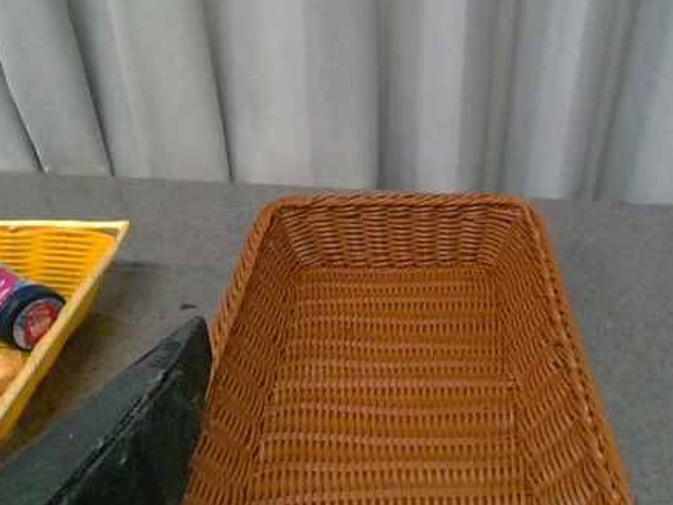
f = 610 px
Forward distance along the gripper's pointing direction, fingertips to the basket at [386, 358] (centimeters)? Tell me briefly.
I'd say 25.7 cm.

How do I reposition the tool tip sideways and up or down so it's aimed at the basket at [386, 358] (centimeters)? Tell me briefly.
Adjust 1.9 cm to the left and 26.2 cm down.

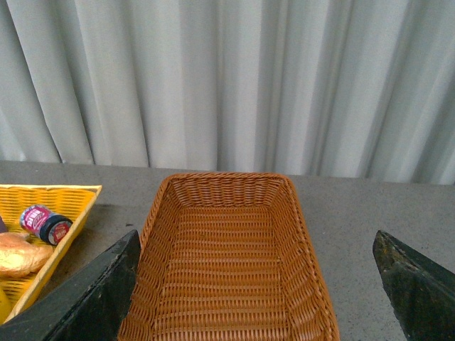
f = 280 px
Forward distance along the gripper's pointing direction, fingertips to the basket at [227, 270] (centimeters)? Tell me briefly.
I'd say 21.4 cm.

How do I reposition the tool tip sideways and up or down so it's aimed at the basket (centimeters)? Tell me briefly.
Adjust 0.9 cm to the left and 26.3 cm down.

